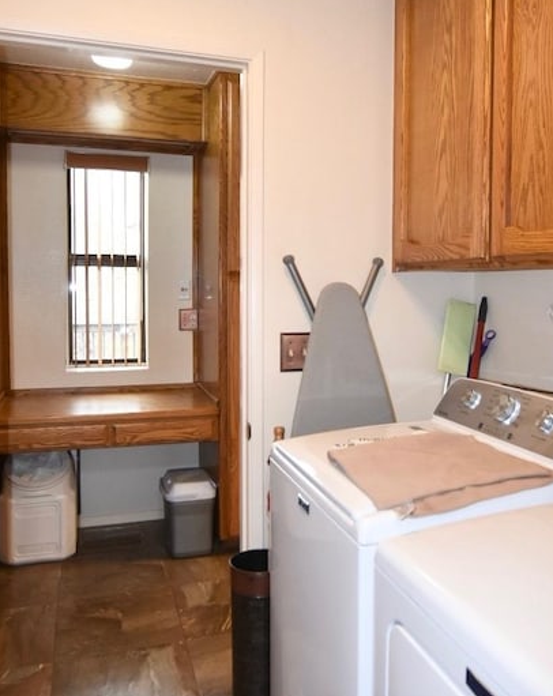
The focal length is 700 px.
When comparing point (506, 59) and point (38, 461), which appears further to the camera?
point (38, 461)

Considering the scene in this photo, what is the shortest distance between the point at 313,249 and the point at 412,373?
0.51 metres

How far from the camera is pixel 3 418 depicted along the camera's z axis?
3256mm

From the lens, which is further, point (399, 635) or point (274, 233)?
point (274, 233)

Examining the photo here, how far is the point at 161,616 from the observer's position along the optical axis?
9.52 ft

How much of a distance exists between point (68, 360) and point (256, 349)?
7.05 ft

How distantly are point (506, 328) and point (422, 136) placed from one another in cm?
61

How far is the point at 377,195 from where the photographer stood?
220 centimetres

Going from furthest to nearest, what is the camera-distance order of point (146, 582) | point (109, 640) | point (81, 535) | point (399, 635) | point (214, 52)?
1. point (81, 535)
2. point (146, 582)
3. point (109, 640)
4. point (214, 52)
5. point (399, 635)

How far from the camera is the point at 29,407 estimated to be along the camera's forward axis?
3.52 metres

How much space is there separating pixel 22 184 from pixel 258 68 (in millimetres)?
2174

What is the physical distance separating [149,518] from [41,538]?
0.71 metres

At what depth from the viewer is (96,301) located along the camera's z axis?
4035mm

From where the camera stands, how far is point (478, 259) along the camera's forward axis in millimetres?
1691

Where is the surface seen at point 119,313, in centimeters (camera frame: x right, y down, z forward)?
(-88, -19, 408)

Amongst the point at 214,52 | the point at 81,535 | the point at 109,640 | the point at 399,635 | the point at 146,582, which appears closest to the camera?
the point at 399,635

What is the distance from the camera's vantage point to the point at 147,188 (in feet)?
13.3

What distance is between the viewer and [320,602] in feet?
4.66

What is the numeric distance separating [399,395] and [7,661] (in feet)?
5.61

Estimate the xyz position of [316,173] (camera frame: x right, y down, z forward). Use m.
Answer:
(0.12, -0.52, 2.16)

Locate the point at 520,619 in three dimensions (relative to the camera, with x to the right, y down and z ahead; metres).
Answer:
(0.31, 0.35, 0.86)

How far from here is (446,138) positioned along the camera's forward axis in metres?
1.88

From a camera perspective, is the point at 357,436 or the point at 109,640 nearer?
the point at 357,436
